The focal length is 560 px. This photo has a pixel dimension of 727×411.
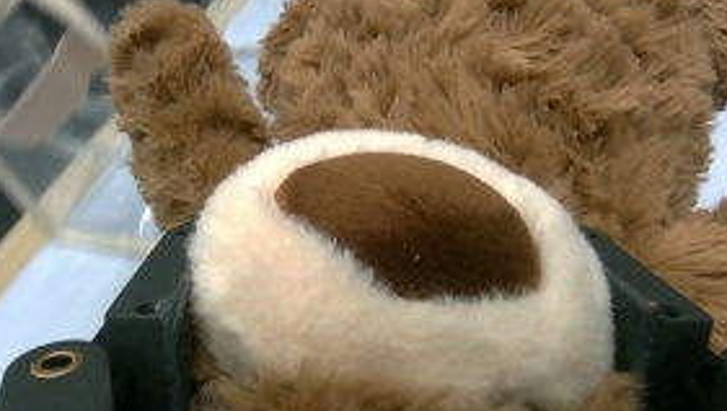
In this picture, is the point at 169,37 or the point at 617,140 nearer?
the point at 617,140

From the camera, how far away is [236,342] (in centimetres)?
7.1

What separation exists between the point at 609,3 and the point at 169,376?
11.5 centimetres

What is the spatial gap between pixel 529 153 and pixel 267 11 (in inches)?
20.37

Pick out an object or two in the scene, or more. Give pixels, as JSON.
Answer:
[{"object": "cream muzzle", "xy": [402, 257]}]

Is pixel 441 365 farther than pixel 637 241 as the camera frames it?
No

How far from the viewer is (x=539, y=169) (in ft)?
0.394

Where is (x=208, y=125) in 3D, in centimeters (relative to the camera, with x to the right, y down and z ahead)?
(-4.4, -2.3, 15.6)

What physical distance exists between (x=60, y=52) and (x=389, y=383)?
25.7 cm

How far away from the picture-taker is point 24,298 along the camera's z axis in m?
0.400

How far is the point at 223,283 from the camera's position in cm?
7.4

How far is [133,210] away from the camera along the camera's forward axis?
0.432 meters

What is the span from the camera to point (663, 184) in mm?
126

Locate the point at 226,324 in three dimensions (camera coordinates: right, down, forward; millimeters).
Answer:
(-18, 15, 72)

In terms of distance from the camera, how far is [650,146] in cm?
12.7

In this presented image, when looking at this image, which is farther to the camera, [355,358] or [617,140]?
[617,140]

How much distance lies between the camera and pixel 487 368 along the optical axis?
0.070 metres

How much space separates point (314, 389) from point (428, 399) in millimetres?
14
